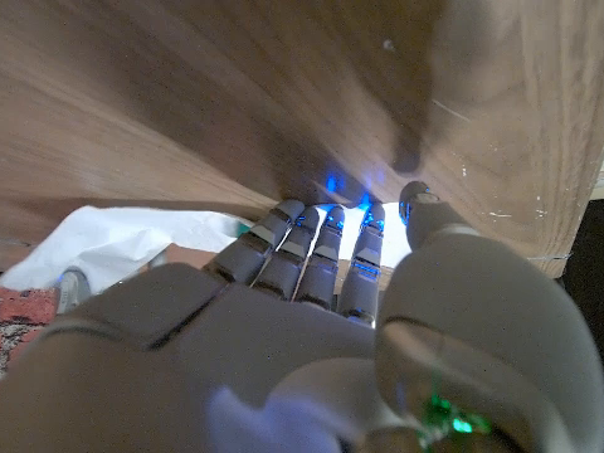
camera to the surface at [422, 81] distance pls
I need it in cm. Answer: Roughly 10.7 cm.
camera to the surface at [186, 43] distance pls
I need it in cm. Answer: Roughly 10.2 cm.
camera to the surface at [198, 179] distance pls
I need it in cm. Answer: Roughly 18.1 cm.
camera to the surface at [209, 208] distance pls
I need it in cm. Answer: Roughly 22.0 cm.
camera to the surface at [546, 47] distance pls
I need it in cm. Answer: Roughly 9.0 cm.
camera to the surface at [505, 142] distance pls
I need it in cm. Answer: Roughly 13.8 cm.
